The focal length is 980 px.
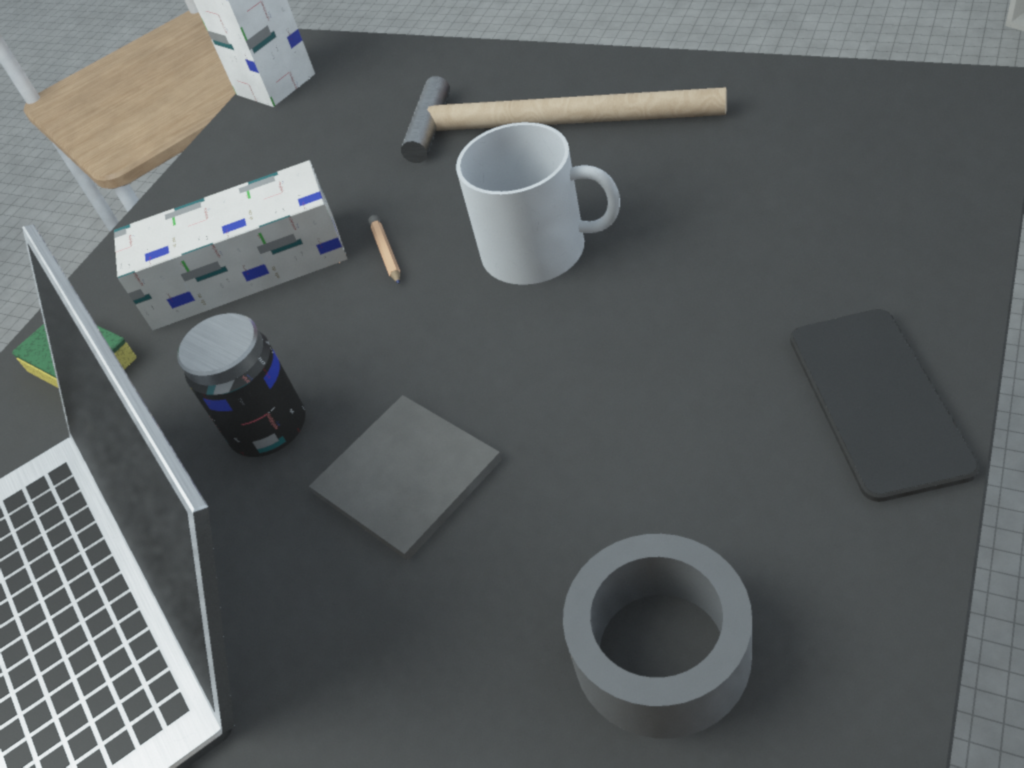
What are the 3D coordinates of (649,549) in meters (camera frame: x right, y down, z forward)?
(0.083, 0.100, 0.591)

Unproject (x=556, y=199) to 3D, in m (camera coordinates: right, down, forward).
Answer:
(0.035, -0.147, 0.777)

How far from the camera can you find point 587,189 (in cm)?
89.7

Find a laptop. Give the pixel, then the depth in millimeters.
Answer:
(105,575), 697 millimeters

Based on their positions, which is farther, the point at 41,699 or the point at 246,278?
the point at 246,278

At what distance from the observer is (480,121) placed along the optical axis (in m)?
0.973

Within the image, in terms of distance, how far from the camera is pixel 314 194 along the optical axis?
85.6 centimetres

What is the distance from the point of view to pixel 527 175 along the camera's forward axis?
853 millimetres

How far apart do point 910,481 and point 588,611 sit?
0.764 feet

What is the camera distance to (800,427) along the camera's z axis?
2.250 feet

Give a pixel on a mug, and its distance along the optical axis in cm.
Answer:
(531,216), 77.6 cm

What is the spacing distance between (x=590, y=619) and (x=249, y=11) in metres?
0.762

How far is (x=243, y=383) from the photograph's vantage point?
696 mm

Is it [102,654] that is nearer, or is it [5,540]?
[102,654]

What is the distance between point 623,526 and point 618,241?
0.941 ft

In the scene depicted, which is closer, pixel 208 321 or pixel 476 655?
pixel 476 655

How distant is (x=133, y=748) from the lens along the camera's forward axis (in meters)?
0.607

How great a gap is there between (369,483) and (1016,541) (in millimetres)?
1138

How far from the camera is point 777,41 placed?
238.9 cm
